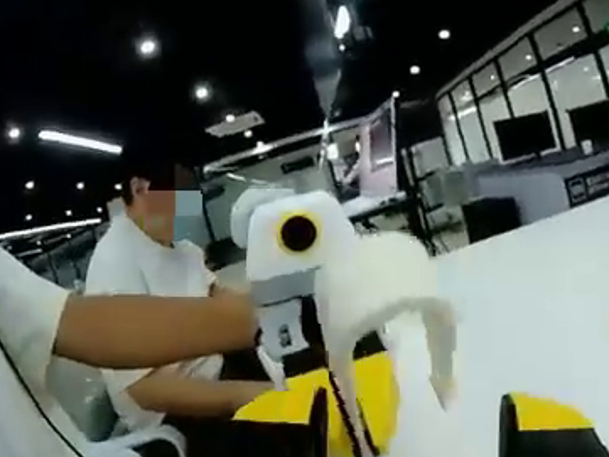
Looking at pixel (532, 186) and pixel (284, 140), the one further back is pixel (284, 140).
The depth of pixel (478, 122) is 15.0 ft.
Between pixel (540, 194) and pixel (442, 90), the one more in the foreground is pixel (540, 194).
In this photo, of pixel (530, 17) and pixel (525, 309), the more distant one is pixel (530, 17).
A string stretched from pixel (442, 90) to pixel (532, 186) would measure 11.0 ft.
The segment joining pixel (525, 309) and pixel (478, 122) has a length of 16.6 ft.
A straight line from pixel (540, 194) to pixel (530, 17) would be 9.2 ft long.
